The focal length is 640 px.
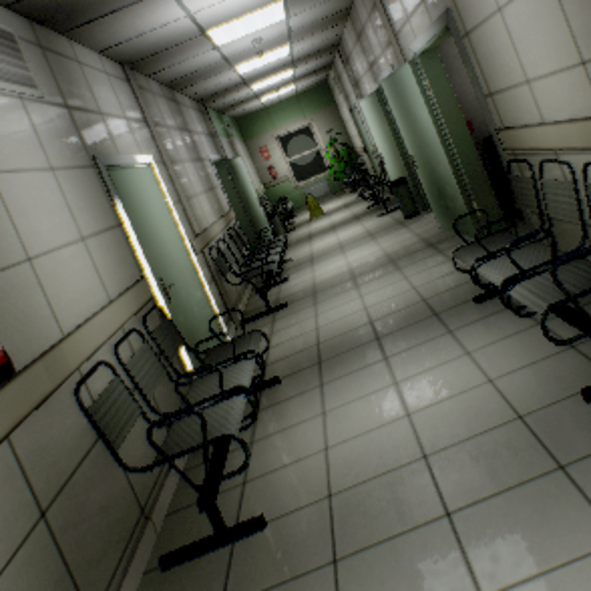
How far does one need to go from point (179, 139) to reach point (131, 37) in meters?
2.74

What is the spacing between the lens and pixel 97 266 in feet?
14.0

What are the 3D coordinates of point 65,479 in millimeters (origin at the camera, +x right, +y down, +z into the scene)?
(-1007, 778, 3052)

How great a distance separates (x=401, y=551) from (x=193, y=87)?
907cm

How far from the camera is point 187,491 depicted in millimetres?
4079

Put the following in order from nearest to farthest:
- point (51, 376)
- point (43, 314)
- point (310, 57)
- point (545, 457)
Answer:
point (545, 457)
point (51, 376)
point (43, 314)
point (310, 57)

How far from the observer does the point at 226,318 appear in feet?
24.4

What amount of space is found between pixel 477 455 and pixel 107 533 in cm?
176

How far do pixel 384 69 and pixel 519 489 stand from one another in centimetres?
692

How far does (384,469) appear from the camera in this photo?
3.33 meters

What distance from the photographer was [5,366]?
98.1 inches

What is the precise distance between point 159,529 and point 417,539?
5.35ft

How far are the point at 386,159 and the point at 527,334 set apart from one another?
7.12m

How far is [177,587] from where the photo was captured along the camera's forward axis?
3168 millimetres

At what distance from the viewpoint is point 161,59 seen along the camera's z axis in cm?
749

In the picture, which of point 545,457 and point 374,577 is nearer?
point 374,577

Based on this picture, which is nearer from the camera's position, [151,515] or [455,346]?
[151,515]

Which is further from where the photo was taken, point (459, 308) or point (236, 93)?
point (236, 93)

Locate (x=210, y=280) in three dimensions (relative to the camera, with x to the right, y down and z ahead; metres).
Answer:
(-0.95, -0.22, 7.36)

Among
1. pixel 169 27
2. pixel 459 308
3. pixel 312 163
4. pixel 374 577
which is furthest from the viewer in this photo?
pixel 312 163

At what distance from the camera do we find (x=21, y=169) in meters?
3.66

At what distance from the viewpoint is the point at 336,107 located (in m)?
18.7

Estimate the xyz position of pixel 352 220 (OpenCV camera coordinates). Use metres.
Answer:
(1.15, -1.55, 12.58)
